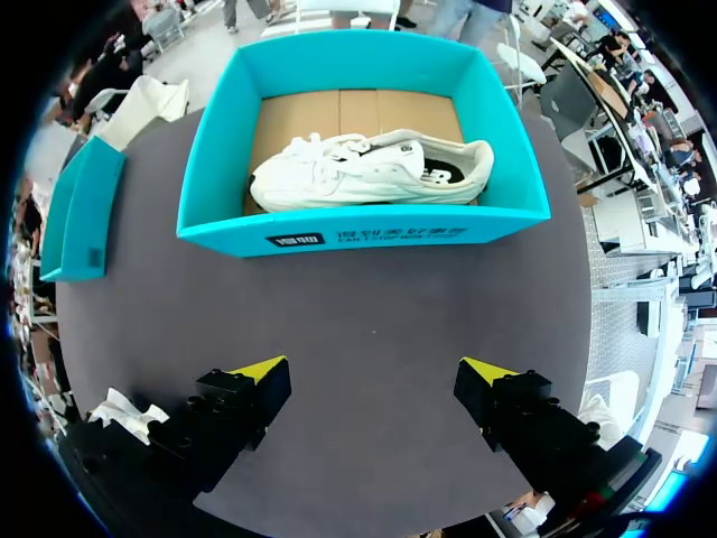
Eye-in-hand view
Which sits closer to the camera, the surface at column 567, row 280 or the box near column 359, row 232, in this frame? The box near column 359, row 232
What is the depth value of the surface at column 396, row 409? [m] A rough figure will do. 0.30 meters
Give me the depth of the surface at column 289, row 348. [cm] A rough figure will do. 29 centimeters
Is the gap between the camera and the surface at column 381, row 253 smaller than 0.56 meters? Yes
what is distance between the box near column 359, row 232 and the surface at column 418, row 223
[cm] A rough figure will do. 6 centimeters
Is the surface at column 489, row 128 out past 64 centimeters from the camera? No
